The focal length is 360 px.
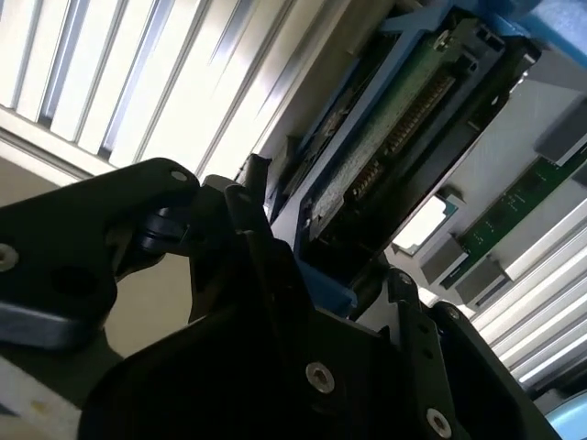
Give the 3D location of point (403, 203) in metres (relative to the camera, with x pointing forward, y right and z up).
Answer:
(0.093, 0.028, 0.004)

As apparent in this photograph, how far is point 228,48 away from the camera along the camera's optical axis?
21.5 cm

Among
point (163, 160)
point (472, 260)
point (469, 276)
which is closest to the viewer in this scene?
point (163, 160)

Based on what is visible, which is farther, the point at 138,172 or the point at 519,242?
the point at 519,242

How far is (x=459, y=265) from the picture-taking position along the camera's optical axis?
0.828 ft

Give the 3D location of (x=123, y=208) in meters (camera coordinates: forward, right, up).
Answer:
(0.085, -0.040, 0.002)

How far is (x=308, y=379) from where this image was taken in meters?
0.064

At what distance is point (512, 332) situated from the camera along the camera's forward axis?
317mm

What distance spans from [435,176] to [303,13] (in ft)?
0.523

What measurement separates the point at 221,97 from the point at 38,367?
7.85 inches

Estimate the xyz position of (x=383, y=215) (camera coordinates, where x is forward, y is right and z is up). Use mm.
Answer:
(97, 24, 1)

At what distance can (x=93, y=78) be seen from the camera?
9.00 inches

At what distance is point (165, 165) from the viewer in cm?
10.6

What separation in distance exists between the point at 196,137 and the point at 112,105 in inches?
2.27

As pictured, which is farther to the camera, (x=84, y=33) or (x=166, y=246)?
(x=84, y=33)

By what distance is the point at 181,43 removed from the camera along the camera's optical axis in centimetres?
21.5

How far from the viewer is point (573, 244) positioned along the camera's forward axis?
10.54 inches

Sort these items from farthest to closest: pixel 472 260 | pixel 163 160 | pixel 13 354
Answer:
pixel 472 260, pixel 163 160, pixel 13 354

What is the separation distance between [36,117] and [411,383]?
0.281 m

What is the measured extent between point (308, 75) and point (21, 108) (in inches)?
7.64

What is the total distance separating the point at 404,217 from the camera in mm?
95

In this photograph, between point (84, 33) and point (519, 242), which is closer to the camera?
point (84, 33)

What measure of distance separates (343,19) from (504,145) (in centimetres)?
12.7
